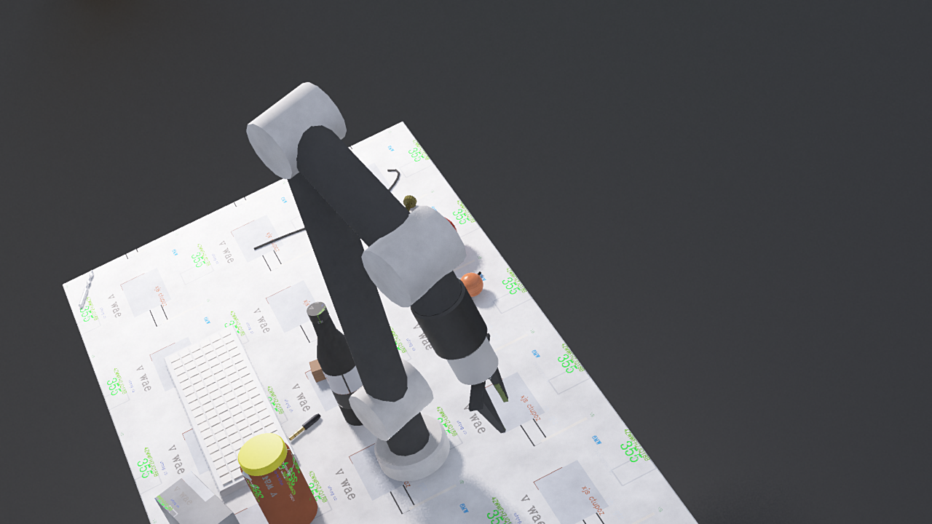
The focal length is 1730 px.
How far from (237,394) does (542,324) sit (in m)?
0.508

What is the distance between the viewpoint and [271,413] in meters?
2.765

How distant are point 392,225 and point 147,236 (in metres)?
2.810

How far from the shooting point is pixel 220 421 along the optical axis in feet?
9.135

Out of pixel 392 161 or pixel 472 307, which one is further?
pixel 392 161

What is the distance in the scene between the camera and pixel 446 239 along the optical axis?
2041 millimetres

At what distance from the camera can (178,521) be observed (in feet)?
8.382

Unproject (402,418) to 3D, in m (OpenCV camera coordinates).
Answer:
(-0.093, 0.228, 2.523)

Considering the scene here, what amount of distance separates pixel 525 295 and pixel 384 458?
39.9cm

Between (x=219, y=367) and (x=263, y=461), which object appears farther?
(x=219, y=367)

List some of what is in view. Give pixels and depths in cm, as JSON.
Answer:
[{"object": "ball", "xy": [472, 283], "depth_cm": 283.6}, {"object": "bolt", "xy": [409, 201], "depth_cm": 306.7}]

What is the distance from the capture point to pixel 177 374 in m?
2.891

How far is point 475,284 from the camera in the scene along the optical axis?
2837 mm

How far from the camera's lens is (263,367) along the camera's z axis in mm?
2873

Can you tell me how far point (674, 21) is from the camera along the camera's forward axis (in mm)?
4834

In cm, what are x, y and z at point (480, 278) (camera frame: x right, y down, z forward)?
(2.3, 2.7, 284.8)

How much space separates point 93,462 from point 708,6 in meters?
2.089

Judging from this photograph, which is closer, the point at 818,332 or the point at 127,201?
the point at 818,332
